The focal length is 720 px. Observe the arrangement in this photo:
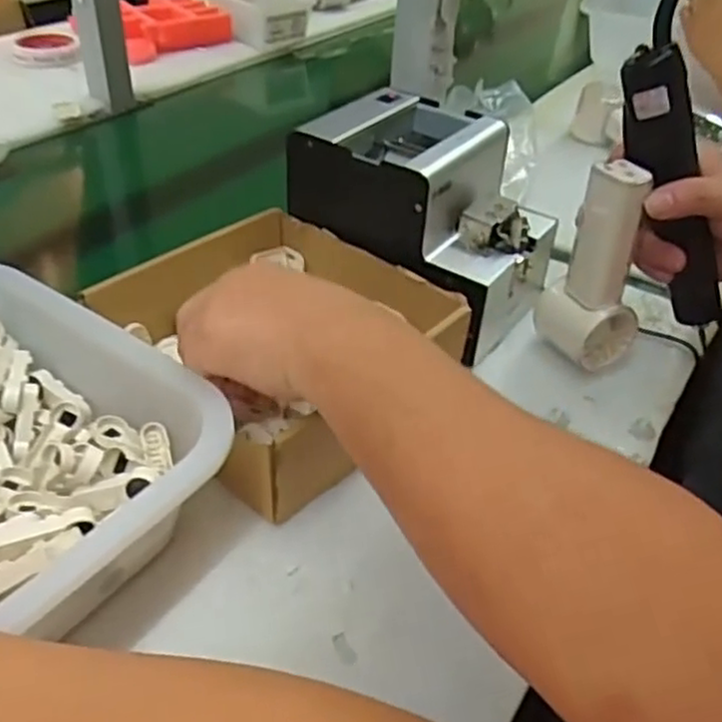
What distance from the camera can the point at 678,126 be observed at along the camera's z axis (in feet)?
1.538

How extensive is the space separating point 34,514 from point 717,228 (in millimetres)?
470

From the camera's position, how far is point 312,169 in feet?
1.750

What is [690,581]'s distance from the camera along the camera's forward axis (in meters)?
0.229

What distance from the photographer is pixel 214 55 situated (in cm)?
105.5

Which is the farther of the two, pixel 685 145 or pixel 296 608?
pixel 685 145

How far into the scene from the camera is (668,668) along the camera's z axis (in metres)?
0.229

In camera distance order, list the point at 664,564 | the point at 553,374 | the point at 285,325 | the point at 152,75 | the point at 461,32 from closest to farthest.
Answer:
the point at 664,564 → the point at 285,325 → the point at 553,374 → the point at 152,75 → the point at 461,32

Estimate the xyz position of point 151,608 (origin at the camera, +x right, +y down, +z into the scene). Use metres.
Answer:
(-0.116, 0.137, 0.397)

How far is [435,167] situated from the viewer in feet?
1.613

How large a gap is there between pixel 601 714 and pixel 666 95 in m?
0.379

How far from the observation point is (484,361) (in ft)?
1.857

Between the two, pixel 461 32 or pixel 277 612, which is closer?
pixel 277 612

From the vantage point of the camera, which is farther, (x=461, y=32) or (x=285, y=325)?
(x=461, y=32)

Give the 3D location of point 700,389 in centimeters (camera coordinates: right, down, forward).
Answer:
(34.4, 2.9, 72.7)

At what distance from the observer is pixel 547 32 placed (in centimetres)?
206.3

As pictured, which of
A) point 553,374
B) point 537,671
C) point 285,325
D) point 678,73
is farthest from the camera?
point 553,374

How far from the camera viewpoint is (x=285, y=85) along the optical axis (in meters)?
1.164

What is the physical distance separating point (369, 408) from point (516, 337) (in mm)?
288

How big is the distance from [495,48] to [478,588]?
2031 mm

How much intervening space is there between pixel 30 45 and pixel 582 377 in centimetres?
91.0

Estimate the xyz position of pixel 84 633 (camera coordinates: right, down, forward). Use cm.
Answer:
(-14.6, 14.4, 37.8)

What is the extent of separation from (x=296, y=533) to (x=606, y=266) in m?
0.281
